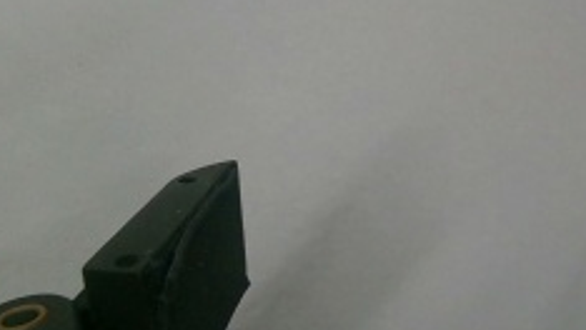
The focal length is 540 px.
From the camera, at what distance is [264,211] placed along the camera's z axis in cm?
15.0

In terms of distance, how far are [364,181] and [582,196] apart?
0.232ft

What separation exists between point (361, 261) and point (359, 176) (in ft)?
0.08

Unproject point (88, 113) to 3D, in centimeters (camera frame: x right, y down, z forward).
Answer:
(-5.4, -1.4, 15.7)

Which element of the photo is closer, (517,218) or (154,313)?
(154,313)

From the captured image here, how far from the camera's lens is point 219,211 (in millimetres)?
89

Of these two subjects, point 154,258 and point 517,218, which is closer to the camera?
point 154,258

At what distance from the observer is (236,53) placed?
0.17 meters

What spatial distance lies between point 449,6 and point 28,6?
130 mm

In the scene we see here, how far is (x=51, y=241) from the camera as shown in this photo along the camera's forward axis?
14.3 cm

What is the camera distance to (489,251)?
15.0 centimetres

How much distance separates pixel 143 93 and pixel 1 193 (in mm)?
44

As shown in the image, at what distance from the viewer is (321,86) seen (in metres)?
0.17

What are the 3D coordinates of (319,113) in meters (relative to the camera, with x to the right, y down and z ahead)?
(0.008, -0.015, 0.163)

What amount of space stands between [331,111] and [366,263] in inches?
1.87

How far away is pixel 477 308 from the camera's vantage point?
0.469ft

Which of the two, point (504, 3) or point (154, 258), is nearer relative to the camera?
point (154, 258)

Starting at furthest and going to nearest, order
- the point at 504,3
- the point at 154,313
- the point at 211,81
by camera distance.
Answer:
the point at 504,3 → the point at 211,81 → the point at 154,313

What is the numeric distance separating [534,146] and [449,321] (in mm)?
65

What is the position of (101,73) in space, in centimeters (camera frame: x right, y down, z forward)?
(-5.3, -2.5, 16.3)

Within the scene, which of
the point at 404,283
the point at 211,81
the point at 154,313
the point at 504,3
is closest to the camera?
the point at 154,313

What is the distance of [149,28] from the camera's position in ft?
0.56

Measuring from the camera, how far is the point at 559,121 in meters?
0.17
